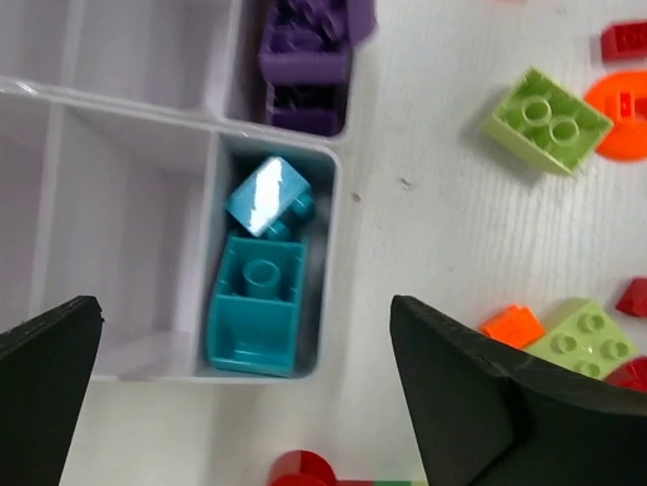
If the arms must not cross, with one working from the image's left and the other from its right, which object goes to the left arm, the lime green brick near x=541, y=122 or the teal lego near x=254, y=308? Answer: the teal lego
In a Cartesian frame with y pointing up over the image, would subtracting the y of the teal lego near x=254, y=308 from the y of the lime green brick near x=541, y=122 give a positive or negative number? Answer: positive
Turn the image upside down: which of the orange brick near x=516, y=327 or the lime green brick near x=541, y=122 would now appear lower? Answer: the lime green brick
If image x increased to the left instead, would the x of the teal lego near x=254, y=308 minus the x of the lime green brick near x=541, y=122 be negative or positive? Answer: positive
